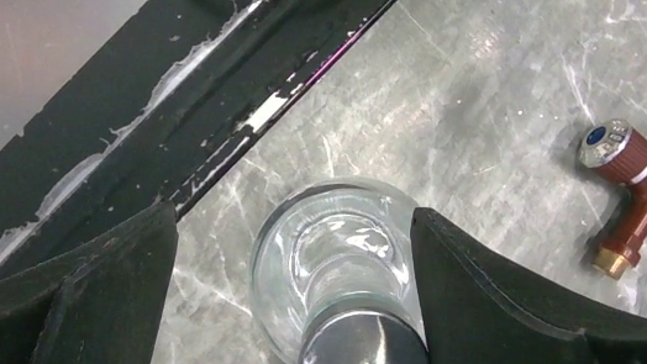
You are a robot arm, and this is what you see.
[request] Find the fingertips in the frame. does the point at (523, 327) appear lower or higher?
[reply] Lower.
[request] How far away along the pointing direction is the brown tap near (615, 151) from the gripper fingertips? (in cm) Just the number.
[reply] 14.0
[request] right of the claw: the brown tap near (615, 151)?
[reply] Yes.
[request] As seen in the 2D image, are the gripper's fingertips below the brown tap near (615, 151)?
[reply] Yes.
